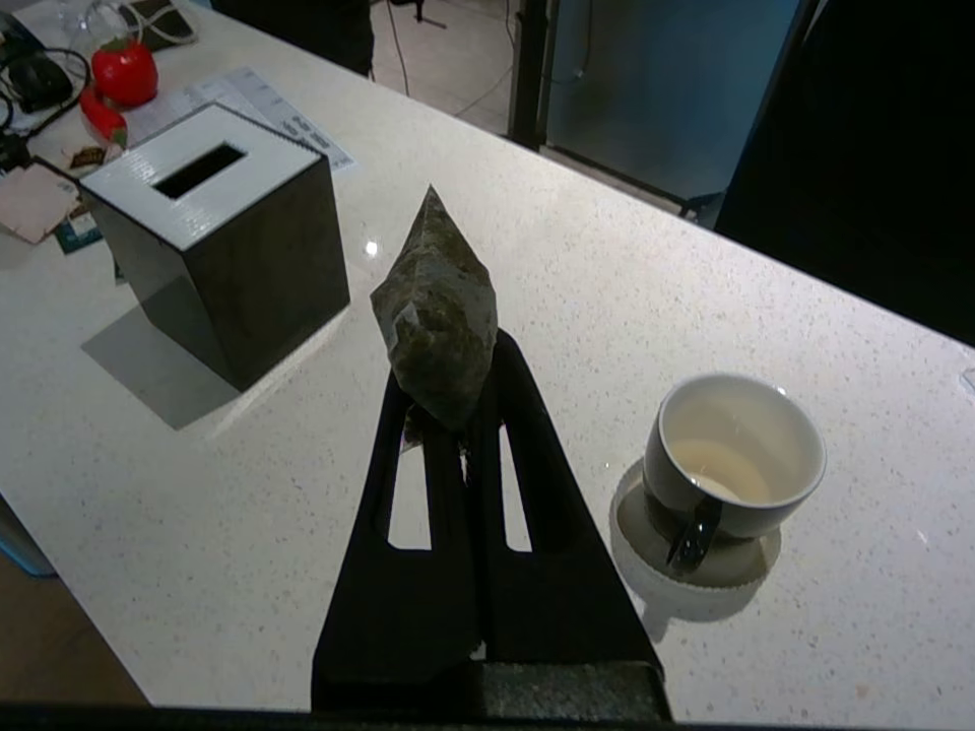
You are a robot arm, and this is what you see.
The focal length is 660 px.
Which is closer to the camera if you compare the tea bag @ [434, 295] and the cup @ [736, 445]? The tea bag
